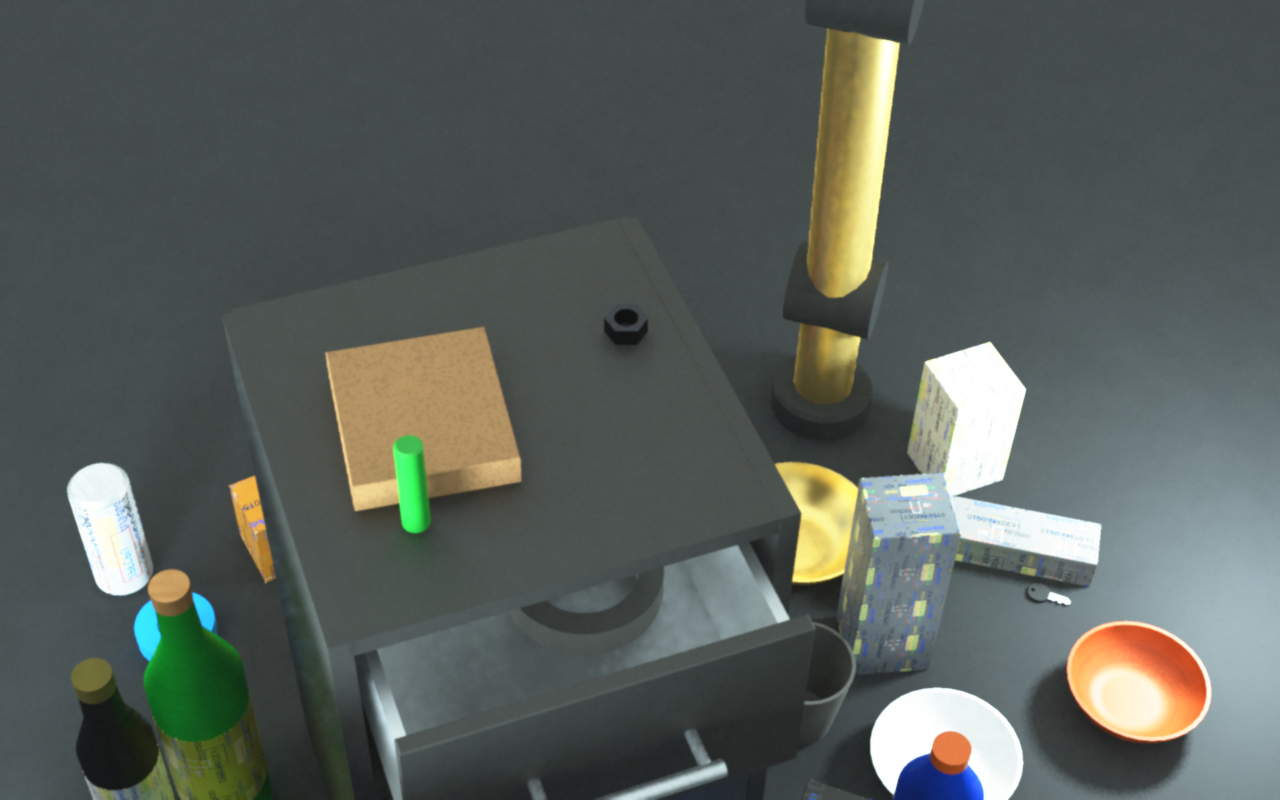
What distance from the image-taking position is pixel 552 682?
125.1 centimetres

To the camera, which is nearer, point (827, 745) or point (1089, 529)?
point (827, 745)

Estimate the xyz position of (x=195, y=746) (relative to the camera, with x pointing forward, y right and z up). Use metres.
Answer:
(1.444, -0.347, -0.270)

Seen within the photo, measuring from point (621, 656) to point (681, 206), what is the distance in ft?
3.03

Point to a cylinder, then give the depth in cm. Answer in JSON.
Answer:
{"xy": [412, 483], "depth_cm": 109.4}

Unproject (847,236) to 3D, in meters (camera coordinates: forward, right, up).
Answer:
(1.666, 0.187, 0.147)

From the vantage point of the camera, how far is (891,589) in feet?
5.19

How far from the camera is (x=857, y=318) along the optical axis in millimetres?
1739

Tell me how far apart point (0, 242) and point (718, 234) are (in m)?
0.79

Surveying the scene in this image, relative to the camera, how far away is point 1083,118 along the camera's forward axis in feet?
7.29

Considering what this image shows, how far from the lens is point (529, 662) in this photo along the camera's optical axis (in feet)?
4.14

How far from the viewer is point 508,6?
2351 mm

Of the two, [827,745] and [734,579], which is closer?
[734,579]

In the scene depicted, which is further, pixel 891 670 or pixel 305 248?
pixel 305 248

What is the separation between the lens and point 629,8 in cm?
235.4

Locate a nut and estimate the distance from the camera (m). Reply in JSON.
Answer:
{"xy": [626, 332], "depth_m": 1.233}

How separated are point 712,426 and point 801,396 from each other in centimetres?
67.3

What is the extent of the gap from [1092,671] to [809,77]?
0.90 m

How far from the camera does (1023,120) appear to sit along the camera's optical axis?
2.22m
